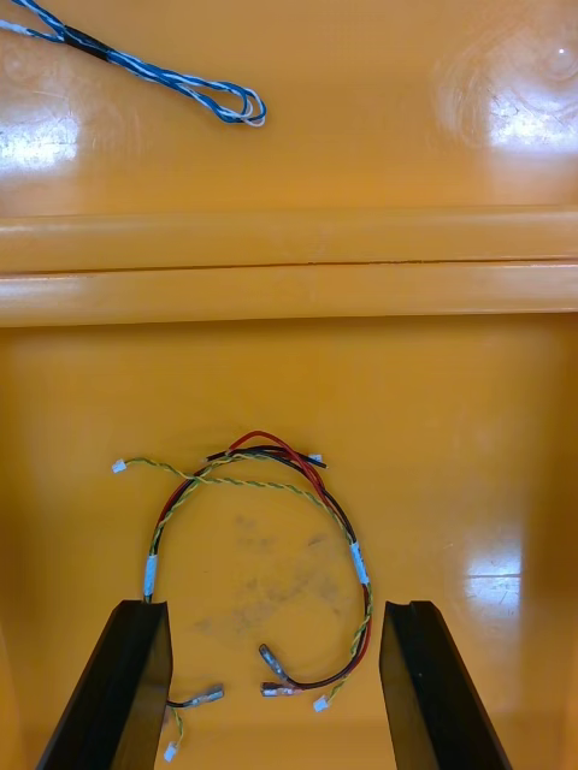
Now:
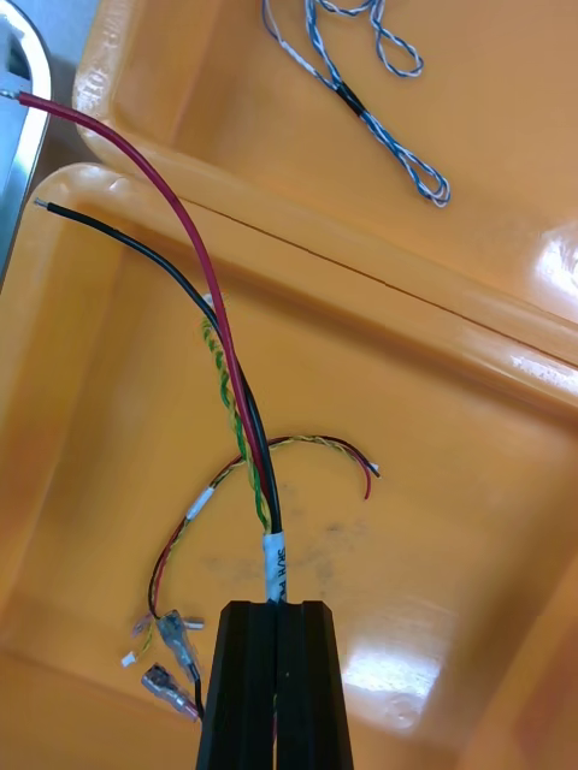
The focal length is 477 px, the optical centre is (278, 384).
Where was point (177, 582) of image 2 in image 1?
[178, 660]
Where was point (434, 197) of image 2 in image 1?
[245, 118]
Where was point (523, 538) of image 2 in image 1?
[534, 463]
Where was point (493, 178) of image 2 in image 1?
[306, 59]
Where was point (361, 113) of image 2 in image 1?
[108, 56]
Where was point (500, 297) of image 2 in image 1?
[342, 216]
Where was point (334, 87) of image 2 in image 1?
[60, 38]
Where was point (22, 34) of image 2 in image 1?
out of view
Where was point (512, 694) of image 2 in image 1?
out of view
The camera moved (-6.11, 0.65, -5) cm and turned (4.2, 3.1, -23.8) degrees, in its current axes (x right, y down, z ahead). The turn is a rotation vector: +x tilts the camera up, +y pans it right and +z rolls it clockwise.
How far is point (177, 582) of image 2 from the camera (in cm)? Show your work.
Match in image 1: (178, 660)
Lens distortion: small
Corrected for the turn = (178, 660) rotated by (-4.2, -3.1, 23.8) degrees = (29, 639)
Shift in x = 29 - 177 = -148 px
Pixels from centre = 29 - 278 = -249 px
Depth = (focal length × move right - pixels from centre × move ahead) / shift = (477 × (-6.11) - (-249) × (-5)) / (-148) = (-2914.47 - 1245) / (-148) = -4159.47 / (-148) = 28.1 cm
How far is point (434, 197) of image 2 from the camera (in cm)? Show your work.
Match in image 1: (245, 118)
Lens distortion: small
Corrected for the turn = (245, 118) rotated by (-4.2, -3.1, 23.8) degrees = (321, 165)
Shift in x = 321 - 434 = -113 px
Pixels from centre = 321 - 278 = 43 px
Depth = (focal length × move right - pixels from centre × move ahead) / shift = (477 × (-6.11) - 43 × (-5)) / (-113) = (-2914.47 - (-215)) / (-113) = -2699.47 / (-113) = 23.9 cm
